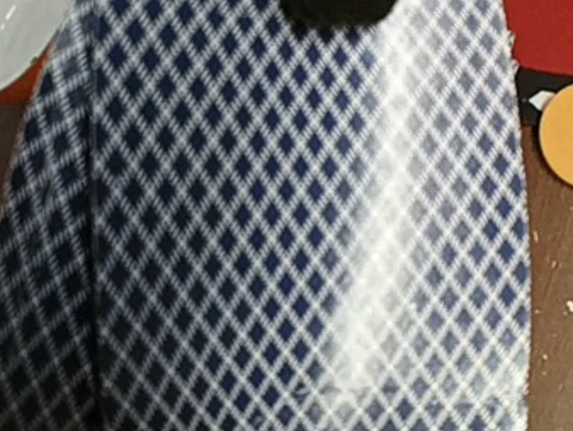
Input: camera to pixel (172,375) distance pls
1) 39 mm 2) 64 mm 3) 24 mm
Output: 2
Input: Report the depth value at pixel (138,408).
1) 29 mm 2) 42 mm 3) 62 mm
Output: 3
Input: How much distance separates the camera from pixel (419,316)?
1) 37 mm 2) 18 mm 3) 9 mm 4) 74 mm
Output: 4
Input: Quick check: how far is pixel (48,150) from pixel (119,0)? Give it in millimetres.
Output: 18 mm
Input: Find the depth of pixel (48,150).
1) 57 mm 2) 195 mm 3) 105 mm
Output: 1
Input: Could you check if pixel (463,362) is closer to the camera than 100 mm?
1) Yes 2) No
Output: 1
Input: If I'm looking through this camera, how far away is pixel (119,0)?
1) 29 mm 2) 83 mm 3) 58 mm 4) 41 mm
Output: 3
